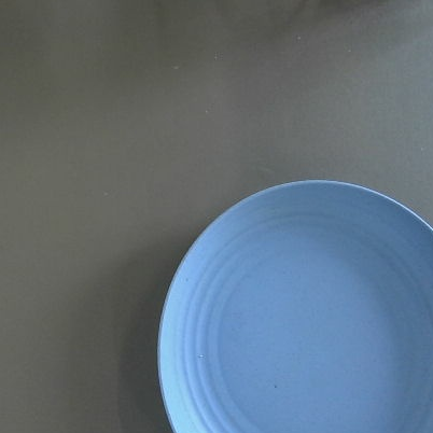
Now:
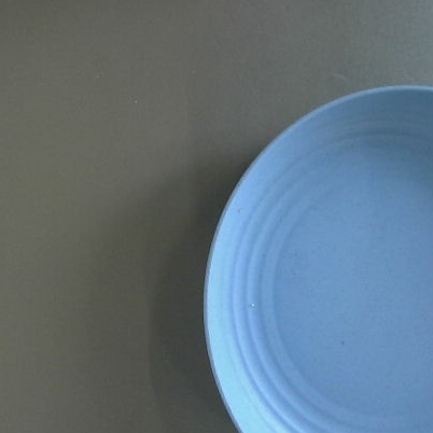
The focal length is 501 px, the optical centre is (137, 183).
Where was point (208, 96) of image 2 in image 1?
[163, 188]
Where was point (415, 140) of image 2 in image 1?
[327, 220]
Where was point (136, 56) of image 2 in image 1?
[105, 158]
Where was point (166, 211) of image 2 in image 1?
[130, 280]
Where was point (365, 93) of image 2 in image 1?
[282, 186]
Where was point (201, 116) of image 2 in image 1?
[158, 204]
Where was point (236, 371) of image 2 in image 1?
[186, 410]
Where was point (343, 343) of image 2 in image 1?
[275, 386]
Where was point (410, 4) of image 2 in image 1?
[322, 112]
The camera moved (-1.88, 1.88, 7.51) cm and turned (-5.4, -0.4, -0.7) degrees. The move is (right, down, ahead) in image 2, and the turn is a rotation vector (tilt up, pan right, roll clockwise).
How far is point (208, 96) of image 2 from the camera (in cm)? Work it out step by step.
Match in image 1: (163, 188)
Lens distortion: small
Corrected for the turn = (163, 188) rotated by (5.4, 0.4, 0.7) degrees = (167, 141)
Parallax in y = 141 − 96 = 45 px
Pixels from centre = 141 − 183 = -42 px
Depth = (focal length × move down − pixels from centre × move ahead) ÷ parallax = (501 × 1.88 − (-42) × 7.51) ÷ 45 = (941.88 − (-315.42)) ÷ 45 = 1257.3 ÷ 45 = 27.9 cm
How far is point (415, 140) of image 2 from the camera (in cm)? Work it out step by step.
Match in image 1: (327, 220)
Lens distortion: small
Corrected for the turn = (327, 220) rotated by (5.4, 0.4, 0.7) degrees = (330, 175)
Parallax in x = 330 − 415 = -85 px
Pixels from centre = 330 − 137 = 193 px
Depth = (focal length × move right − pixels from centre × move ahead) ÷ parallax = (501 × (-1.88) − 193 × 7.51) ÷ (-85) = (-941.88 − 1449.43) ÷ (-85) = -2391.31 ÷ (-85) = 28.1 cm
